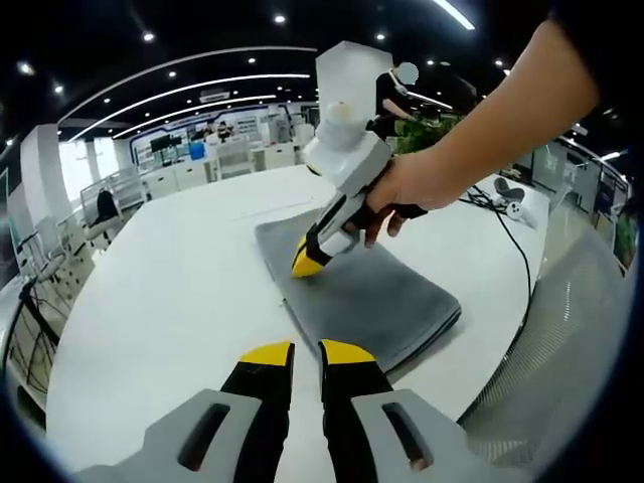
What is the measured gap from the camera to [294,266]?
28.3cm

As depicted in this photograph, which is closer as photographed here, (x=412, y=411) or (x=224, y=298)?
(x=412, y=411)

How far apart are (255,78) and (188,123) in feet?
7.815

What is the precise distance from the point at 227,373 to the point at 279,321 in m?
0.091

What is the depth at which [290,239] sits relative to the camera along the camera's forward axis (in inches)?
16.02

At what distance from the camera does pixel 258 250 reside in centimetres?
39.1

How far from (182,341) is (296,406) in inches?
6.32

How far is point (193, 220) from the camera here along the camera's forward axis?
0.547 m

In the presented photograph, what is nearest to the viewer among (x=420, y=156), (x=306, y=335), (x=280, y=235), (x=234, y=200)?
(x=420, y=156)

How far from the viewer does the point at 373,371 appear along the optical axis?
75 mm

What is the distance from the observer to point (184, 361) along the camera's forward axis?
7.28 inches

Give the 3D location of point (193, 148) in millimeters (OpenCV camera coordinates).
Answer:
(-2114, -1691, 2946)

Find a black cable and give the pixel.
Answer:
(527, 274)

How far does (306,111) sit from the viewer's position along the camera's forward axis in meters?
5.074

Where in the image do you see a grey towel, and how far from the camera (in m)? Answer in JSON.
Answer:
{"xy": [377, 302], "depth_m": 0.250}

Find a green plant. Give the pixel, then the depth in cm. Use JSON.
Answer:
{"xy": [433, 136], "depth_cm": 65.7}

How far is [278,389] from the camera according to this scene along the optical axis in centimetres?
6.7

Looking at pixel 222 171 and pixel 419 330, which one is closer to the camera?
pixel 419 330

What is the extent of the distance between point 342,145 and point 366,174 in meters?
0.036

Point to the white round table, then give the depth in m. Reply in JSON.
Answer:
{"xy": [171, 262], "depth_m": 0.363}

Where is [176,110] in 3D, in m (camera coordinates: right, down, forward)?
(-4.156, -4.051, 4.325)
